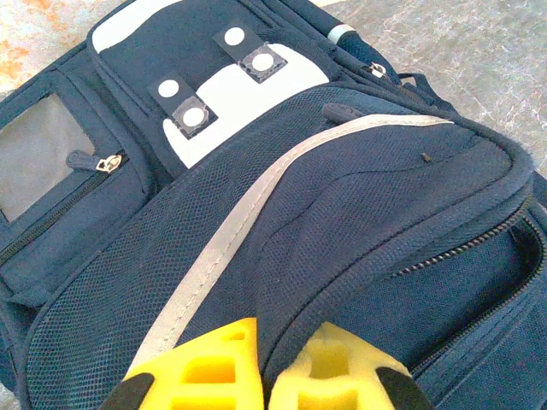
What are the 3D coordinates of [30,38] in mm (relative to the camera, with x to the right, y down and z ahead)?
(-239, -167, 334)

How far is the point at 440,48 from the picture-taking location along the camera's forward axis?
394 millimetres

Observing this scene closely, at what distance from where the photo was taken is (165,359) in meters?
0.07

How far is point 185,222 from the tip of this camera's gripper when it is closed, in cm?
7.1

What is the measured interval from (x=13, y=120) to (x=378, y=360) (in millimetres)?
334

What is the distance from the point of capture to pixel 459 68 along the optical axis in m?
0.38

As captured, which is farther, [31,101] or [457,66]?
[457,66]

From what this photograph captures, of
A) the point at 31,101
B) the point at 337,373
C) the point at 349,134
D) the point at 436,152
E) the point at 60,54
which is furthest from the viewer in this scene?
the point at 60,54

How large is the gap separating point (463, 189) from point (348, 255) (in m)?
0.03

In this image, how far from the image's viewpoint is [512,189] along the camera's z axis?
0.268ft

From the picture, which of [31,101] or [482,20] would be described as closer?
[31,101]

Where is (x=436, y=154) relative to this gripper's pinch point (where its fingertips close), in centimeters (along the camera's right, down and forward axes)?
(5.2, -5.1, 1.4)

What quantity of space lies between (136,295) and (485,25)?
1.617ft

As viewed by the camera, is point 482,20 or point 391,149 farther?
point 482,20

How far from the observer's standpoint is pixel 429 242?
0.254 ft

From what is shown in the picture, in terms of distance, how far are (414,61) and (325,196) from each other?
1.175ft

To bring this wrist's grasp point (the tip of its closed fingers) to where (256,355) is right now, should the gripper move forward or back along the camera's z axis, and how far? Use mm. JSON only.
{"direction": "back", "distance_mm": 25}

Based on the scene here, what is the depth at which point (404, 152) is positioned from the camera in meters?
0.11

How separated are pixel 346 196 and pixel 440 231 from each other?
1.13 inches

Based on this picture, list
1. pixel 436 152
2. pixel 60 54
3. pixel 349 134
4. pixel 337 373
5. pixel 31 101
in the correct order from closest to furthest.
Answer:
pixel 337 373 → pixel 436 152 → pixel 349 134 → pixel 31 101 → pixel 60 54

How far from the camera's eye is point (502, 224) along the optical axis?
0.08 meters

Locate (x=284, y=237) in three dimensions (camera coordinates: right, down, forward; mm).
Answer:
(5, 10, 104)

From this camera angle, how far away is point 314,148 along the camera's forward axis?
5.03 inches

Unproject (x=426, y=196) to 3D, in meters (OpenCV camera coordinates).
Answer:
(0.041, -0.002, 0.086)

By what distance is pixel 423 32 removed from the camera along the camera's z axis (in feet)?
1.32

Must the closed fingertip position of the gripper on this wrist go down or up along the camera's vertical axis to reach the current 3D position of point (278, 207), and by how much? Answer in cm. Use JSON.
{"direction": "up", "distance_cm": 3.4}

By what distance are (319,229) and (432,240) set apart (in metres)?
0.03
